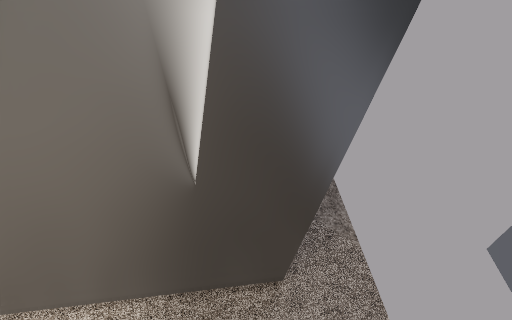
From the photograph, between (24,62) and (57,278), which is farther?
(57,278)

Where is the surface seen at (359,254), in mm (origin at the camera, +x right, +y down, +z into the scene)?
(675, 616, 3128)

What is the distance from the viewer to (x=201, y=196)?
2045 mm

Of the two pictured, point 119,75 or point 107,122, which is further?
point 107,122

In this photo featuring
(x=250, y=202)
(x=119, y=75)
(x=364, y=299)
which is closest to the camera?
(x=119, y=75)

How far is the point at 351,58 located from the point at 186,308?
5.691ft

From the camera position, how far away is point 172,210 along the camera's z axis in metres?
2.08

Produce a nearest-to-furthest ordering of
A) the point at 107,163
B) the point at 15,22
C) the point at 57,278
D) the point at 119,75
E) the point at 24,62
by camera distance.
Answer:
the point at 15,22 → the point at 24,62 → the point at 119,75 → the point at 107,163 → the point at 57,278

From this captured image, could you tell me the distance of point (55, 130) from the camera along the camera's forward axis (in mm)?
1579

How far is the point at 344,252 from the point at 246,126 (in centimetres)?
165.1

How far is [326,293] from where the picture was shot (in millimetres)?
2901

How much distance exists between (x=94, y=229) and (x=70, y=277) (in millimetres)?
435

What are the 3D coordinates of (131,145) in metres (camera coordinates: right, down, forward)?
(-0.444, -0.052, 1.711)

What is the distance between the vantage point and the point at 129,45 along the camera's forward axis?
1388 mm

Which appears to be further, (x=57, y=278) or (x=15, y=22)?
(x=57, y=278)

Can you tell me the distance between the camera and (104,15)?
4.259ft

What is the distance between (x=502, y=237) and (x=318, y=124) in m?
2.07

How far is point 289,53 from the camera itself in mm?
1540

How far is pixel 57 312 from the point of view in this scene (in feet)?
8.32

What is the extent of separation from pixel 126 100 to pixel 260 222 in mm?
1016

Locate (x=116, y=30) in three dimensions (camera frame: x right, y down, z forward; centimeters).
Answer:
(-39.0, -36.2, 134.1)

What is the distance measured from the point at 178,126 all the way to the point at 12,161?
57.8 centimetres

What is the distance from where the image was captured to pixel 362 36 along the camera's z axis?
1551 millimetres
